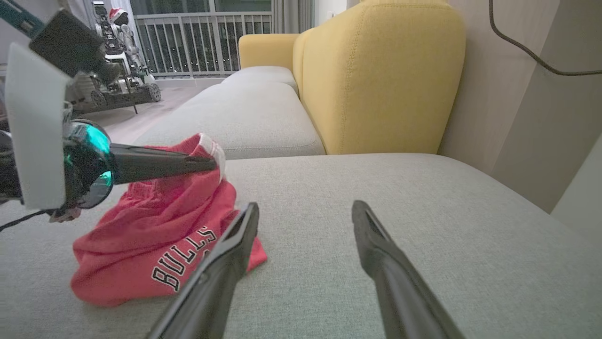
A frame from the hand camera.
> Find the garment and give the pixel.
column 155, row 245
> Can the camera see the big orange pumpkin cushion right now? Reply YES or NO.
NO.
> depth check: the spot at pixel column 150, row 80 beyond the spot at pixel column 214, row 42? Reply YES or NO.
NO.
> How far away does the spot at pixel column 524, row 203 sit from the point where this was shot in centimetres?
33.5
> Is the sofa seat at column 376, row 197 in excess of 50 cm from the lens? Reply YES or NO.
NO.
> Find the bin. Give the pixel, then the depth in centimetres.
No bin in this image.
